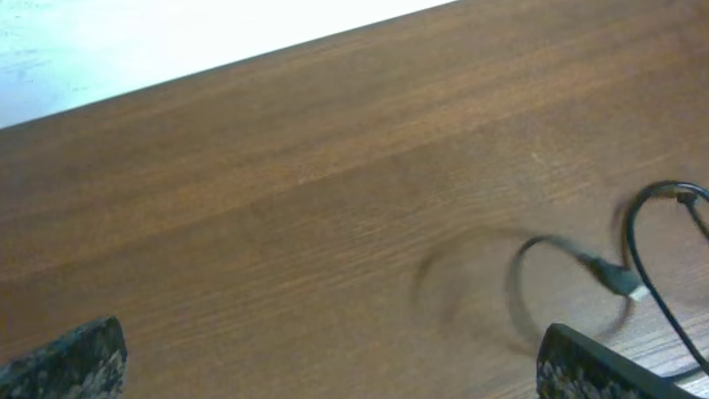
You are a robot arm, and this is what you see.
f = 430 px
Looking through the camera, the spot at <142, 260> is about 0.385 metres away.
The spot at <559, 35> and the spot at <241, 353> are 0.469 metres apart.
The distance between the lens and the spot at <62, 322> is 0.367 metres.
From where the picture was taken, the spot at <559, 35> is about 0.483 metres away.
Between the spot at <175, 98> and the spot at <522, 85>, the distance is 0.363 metres.
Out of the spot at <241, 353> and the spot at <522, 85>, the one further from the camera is the spot at <522, 85>.
